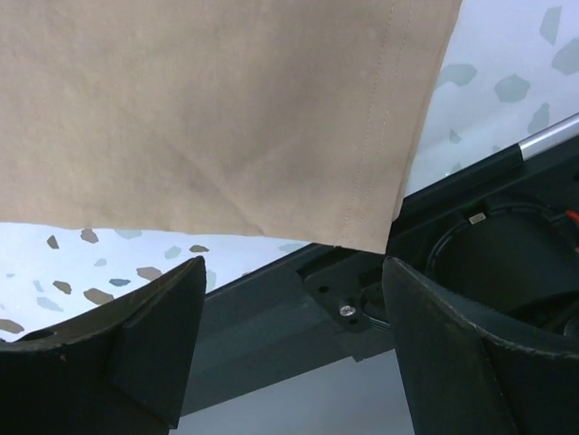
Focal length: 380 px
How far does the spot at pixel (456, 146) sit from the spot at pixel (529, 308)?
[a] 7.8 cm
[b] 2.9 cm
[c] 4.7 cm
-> [a] 7.8 cm
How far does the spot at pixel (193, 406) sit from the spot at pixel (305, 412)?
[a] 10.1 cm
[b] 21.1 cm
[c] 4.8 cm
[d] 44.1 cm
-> [a] 10.1 cm
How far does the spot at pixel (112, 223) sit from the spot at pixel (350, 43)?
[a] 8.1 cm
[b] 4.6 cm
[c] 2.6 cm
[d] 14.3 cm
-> [d] 14.3 cm
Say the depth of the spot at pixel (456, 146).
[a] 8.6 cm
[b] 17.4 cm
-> [b] 17.4 cm
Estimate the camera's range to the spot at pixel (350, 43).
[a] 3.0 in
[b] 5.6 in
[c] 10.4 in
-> [b] 5.6 in
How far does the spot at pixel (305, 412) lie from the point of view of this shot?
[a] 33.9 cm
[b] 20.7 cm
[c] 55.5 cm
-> [a] 33.9 cm
